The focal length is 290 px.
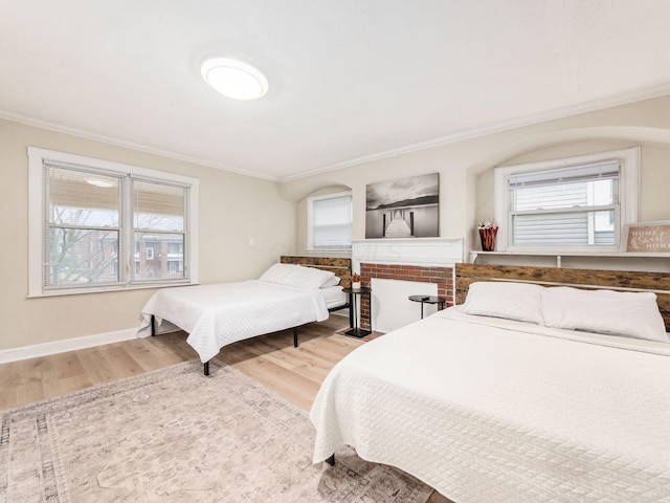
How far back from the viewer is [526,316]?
2213 millimetres

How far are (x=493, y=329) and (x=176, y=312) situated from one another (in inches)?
119

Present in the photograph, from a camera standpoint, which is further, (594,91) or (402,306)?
(402,306)

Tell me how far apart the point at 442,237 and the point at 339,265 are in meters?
1.64

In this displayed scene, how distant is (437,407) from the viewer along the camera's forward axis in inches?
45.3

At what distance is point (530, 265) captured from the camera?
300 centimetres

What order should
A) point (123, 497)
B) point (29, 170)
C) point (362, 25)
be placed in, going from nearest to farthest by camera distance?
point (123, 497), point (362, 25), point (29, 170)

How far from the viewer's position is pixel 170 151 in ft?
12.5

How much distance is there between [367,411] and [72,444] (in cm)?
179

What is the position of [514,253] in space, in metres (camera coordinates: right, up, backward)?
(1.86, -0.02, -3.00)

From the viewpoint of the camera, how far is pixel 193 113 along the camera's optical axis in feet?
8.83

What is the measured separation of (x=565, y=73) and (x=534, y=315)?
1.75 m

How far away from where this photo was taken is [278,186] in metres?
5.23

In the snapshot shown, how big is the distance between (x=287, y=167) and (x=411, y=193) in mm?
2001

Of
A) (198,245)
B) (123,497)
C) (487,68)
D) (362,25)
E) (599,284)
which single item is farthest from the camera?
(198,245)

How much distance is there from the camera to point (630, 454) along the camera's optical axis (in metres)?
0.86

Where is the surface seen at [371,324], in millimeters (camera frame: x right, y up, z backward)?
(494, -995, -3951)

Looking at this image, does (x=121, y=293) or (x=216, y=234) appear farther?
(x=216, y=234)

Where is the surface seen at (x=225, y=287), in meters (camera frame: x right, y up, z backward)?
(-1.49, -0.49, -3.93)

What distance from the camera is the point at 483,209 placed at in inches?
131

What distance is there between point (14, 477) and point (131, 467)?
549 millimetres

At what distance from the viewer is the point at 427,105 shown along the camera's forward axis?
2512 millimetres

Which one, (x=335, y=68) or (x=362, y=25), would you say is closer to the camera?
(x=362, y=25)
